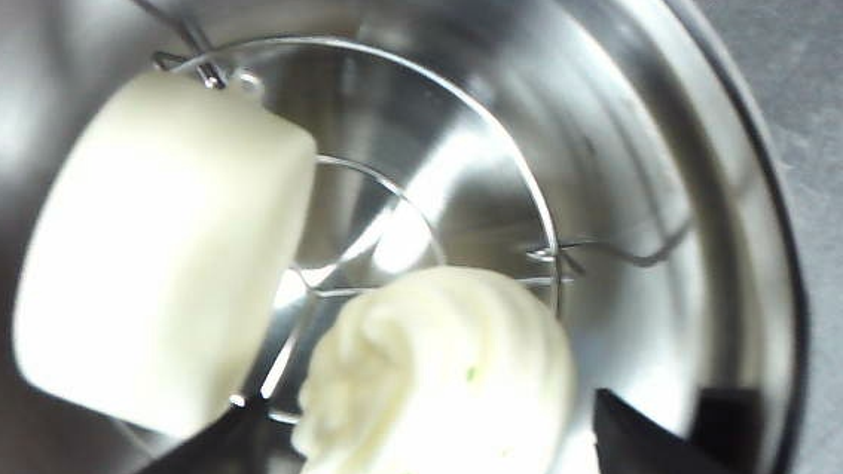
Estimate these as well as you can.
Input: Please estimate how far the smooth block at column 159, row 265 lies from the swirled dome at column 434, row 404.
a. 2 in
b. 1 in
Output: a
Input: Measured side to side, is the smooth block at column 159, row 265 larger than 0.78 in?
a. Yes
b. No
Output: a
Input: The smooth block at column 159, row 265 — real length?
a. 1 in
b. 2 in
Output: b
